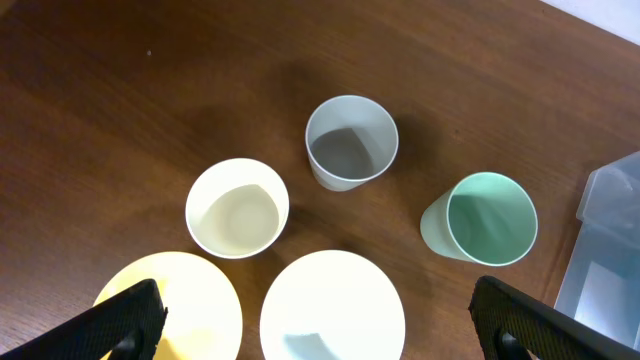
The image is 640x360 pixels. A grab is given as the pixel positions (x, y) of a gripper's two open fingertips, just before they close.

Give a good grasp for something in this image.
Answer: [[455, 175], [491, 273]]

